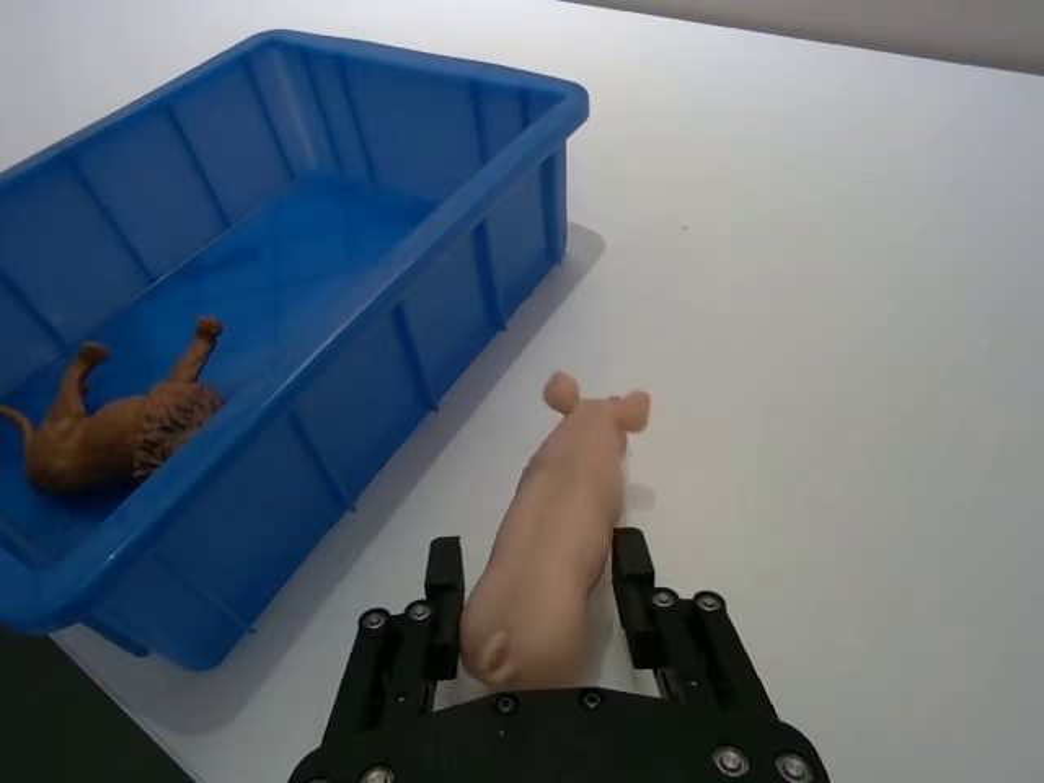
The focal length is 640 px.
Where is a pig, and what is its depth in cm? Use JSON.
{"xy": [563, 491], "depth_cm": 16.5}
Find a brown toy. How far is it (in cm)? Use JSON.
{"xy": [106, 431], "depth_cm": 20.4}
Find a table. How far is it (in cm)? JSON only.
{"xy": [849, 327], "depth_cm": 25.2}
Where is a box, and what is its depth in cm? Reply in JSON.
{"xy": [491, 90], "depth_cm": 26.1}
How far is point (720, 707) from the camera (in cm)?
12.0
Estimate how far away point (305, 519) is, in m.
0.194
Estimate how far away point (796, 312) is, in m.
0.259
